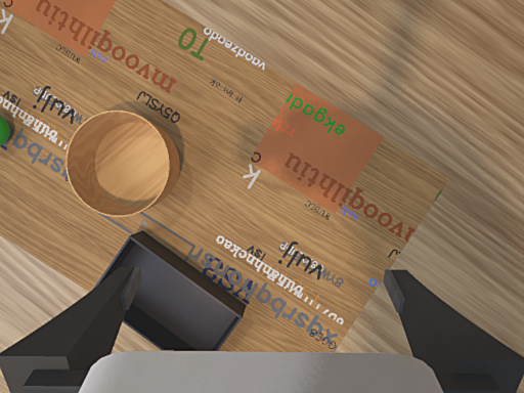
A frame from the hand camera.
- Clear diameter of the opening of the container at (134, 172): 10 centimetres
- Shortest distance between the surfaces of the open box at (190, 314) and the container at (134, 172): 2 centimetres
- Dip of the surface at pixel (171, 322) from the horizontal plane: 0°
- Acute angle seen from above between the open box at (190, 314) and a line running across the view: 36°
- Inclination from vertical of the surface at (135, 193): 90°
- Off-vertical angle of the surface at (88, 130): 4°
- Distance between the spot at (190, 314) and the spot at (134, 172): 17 centimetres
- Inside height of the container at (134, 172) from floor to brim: 5 centimetres
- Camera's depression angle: 85°
